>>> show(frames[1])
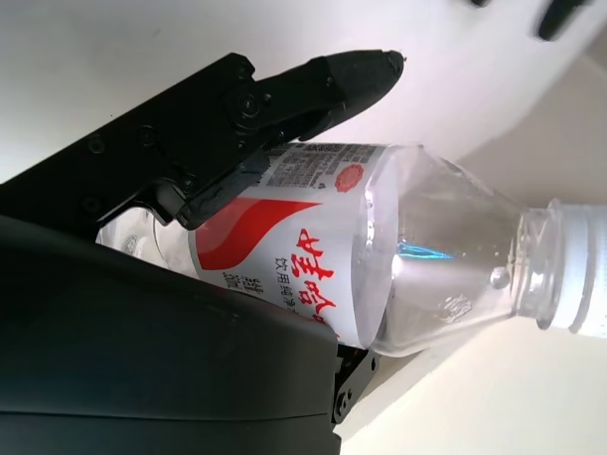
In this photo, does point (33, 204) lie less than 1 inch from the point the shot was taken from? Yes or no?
No
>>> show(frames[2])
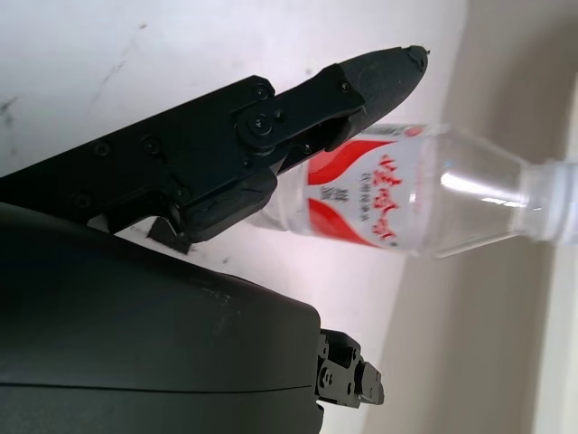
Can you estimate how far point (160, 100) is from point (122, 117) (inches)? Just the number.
0.8
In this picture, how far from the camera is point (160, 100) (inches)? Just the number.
6.6
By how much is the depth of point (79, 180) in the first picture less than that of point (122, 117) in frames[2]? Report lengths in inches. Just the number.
3.4
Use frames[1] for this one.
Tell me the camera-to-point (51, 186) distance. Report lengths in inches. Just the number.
2.6
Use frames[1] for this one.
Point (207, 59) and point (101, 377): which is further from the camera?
point (207, 59)
